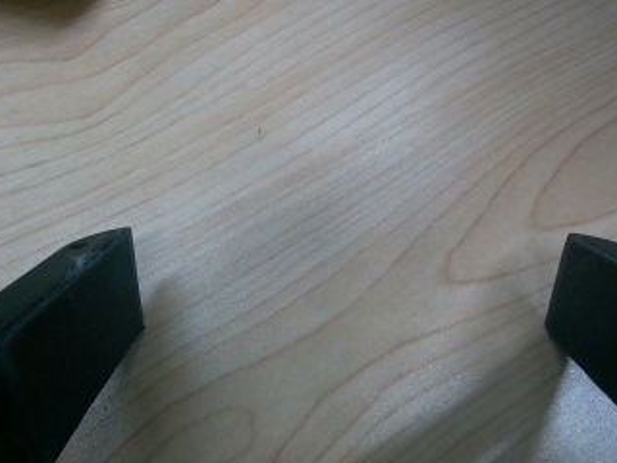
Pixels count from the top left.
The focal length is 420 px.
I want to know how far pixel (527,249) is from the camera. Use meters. The depth is 0.104 m.
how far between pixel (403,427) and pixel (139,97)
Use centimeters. roughly 11.2 cm
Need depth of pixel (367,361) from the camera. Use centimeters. That's 9.2 cm.
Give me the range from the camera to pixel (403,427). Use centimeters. About 8.7 cm.
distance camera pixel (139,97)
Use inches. Looks like 4.8 in.
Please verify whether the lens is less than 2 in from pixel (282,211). no
